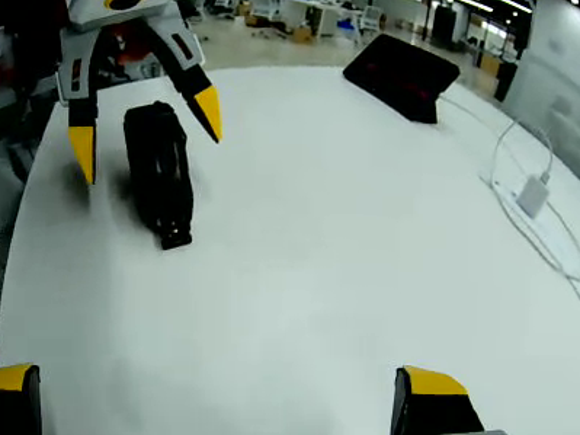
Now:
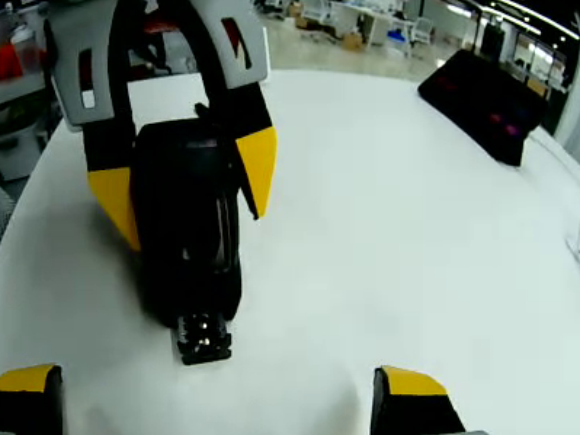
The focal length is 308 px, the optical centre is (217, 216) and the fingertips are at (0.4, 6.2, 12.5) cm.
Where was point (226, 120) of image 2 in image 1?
[184, 86]
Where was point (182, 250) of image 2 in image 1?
[156, 164]
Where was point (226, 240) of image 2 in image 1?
[184, 164]
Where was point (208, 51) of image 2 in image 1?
[167, 52]
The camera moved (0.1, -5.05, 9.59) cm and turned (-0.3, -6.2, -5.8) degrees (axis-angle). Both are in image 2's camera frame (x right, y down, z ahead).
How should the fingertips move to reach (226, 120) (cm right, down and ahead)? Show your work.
Same point in image 1: (184, 86)
Lens distortion: too large to triangulate
Depth ≈ 14.3 cm
Right of the camera = (x - centre x) × depth / focal length = (226 - 217) × 14.3 / 308 = 0.4 cm
Down from the camera = (y - centre y) × depth / focal length = (120 - 216) × 14.3 / 308 = -4.5 cm
From the fingertips = (right, down, depth) - fingertips = (0.4, -4.5, 14.3) - (0.4, 6.2, 12.5) = (0.0, -10.7, 1.8) cm
Would the fingertips close on that exact spot? no
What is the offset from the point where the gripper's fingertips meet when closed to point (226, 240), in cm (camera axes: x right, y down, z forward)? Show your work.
Same point in image 1: (184, 164)
Lens distortion: small
Corrected for the turn = (184, 164) rotated by (0.3, 6.2, 5.8) degrees = (223, 161)
Parallax in y = 161 - 240 = -79 px
Pixels from centre = 161 - 216 = -55 px
Depth = (focal length × move down - pixels from centre × move ahead) / parallax = (308 × (-5.05) - (-55) × 9.59) / (-79) = (-1555.4 - (-527.45)) / (-79) = -1027.95 / (-79) = 13.0 cm
Right of the camera = (x - centre x) × depth / focal length = (226 - 217) × 13.0 / 308 = 0.4 cm
Down from the camera = (y - centre y) × depth / focal length = (240 - 216) × 13.0 / 308 = 1.0 cm
From the fingertips = (right, down, depth) - fingertips = (0.4, 1.0, 13.0) - (0.4, 6.2, 12.5) = (0.0, -5.2, 0.5) cm
Would the fingertips close on that exact spot? no
